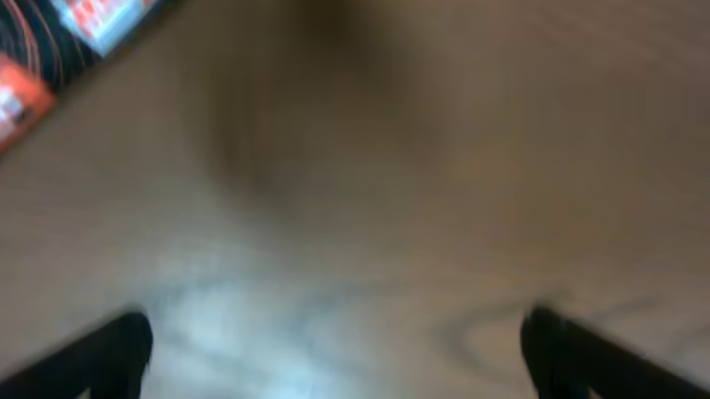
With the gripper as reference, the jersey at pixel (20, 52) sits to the left.
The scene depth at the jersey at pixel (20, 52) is 190 millimeters.
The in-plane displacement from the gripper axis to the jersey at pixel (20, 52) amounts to 155 millimeters left and 48 millimeters up.
